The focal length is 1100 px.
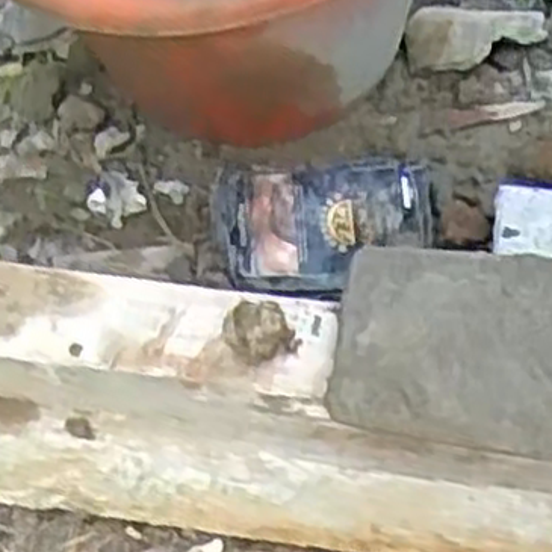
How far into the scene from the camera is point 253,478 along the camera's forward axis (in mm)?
437

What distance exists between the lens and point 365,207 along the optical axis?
1.913 feet

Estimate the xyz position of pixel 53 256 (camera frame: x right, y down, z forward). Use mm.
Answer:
(-125, -12, 624)

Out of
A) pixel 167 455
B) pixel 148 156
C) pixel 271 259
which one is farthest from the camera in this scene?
pixel 148 156

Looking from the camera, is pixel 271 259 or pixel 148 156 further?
pixel 148 156

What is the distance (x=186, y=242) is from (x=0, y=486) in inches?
6.90

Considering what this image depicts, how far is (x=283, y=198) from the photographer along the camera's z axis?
0.582m

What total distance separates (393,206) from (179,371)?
21.3 centimetres

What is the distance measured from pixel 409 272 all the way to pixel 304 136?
0.260 metres

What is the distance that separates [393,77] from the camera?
2.298ft

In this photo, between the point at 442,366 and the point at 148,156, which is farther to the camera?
the point at 148,156

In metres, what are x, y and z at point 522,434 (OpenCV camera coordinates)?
(0.081, 0.052, 0.358)

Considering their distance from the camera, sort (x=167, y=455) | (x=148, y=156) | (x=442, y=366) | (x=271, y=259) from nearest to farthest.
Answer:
(x=442, y=366), (x=167, y=455), (x=271, y=259), (x=148, y=156)

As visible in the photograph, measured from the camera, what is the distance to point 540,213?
560mm

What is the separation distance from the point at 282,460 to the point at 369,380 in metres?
0.068

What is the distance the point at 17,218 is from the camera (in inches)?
25.73

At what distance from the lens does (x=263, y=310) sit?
1.281ft

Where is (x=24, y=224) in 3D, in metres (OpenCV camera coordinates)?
(-0.147, -0.031, 0.649)

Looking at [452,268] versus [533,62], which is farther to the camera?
[533,62]

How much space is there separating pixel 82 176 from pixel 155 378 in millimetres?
286

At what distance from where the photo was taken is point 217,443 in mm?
427

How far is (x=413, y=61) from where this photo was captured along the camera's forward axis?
0.703 meters

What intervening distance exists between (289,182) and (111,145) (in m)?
0.141
